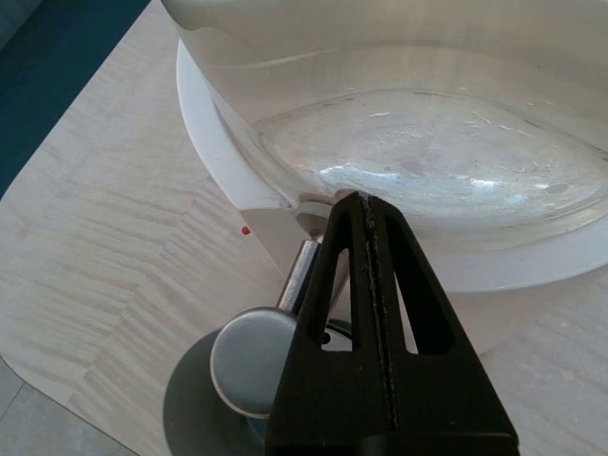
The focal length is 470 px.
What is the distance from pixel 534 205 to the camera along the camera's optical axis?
139 millimetres

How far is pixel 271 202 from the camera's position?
0.148 m

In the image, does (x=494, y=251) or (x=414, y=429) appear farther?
(x=494, y=251)

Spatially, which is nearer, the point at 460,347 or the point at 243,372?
the point at 460,347

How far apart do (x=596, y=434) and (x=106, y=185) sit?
46.3 cm

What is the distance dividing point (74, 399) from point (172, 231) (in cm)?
16.2

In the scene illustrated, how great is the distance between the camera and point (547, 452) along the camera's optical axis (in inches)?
11.72

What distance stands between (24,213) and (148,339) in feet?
0.663

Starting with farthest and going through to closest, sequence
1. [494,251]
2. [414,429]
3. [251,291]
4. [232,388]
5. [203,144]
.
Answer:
[251,291]
[203,144]
[494,251]
[232,388]
[414,429]

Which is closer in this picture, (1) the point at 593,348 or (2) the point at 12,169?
(1) the point at 593,348

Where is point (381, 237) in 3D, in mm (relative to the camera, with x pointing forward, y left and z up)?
(108, -18, -2)

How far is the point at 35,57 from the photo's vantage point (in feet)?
3.125

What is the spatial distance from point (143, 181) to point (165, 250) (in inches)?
3.24

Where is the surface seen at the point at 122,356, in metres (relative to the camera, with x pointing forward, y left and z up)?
(0.395, 0.154, -0.108)

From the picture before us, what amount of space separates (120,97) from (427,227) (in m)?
0.466

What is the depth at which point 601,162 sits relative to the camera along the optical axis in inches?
5.38

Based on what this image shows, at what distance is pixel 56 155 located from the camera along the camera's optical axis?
499mm

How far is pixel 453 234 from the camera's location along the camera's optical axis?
14.0 cm

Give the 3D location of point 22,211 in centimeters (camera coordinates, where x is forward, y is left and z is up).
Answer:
(47.8, 28.7, 1.6)

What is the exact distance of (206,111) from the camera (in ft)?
0.552

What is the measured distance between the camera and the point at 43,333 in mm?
421

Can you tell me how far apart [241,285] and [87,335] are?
5.64 inches

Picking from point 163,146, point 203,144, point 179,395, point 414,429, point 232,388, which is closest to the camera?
point 414,429
